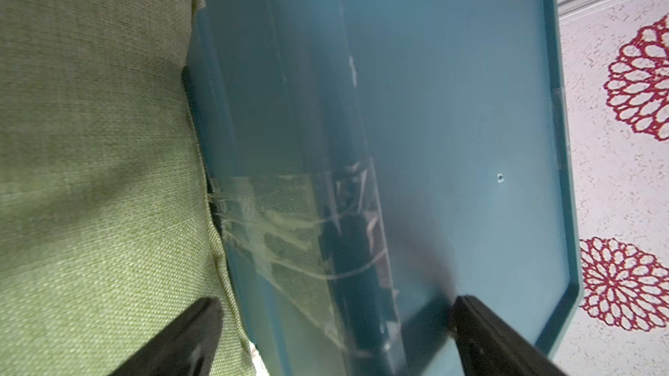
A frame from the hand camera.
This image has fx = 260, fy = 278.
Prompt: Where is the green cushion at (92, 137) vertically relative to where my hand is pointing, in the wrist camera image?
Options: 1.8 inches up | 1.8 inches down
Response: 1.8 inches up

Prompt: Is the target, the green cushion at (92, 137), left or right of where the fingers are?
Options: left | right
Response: left

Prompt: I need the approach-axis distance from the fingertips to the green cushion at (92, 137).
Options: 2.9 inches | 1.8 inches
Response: 1.8 inches

